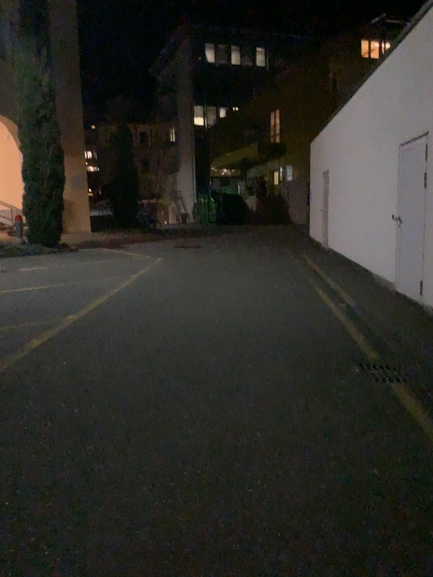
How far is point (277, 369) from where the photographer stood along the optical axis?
13.2 ft

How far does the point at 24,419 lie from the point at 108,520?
4.10 feet

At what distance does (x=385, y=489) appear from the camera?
2.41 m

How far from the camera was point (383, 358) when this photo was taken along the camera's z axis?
14.0ft

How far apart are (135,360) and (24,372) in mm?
901

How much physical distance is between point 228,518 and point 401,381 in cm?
216

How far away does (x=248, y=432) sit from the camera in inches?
117

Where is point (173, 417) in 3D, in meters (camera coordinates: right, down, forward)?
(-0.28, 0.90, 3.19)

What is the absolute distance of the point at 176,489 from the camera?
7.86 ft

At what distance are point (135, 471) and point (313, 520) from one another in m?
0.95

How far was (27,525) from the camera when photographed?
2129mm

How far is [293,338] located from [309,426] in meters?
1.70

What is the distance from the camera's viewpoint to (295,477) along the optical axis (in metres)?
2.50

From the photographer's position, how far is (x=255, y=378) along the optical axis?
3.85m

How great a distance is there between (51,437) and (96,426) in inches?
11.0

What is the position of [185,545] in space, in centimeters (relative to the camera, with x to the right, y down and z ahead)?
(-13, 109, 198)

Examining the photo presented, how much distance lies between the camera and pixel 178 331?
16.0 feet

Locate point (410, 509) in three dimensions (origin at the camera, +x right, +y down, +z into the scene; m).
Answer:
(0.92, 1.07, 2.27)
